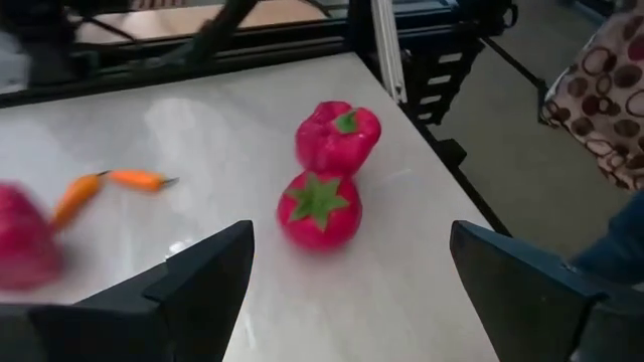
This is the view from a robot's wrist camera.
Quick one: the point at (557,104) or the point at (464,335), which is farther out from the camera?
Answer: the point at (557,104)
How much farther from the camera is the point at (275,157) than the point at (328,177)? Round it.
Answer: 9 cm
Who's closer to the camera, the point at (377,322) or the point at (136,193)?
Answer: the point at (377,322)
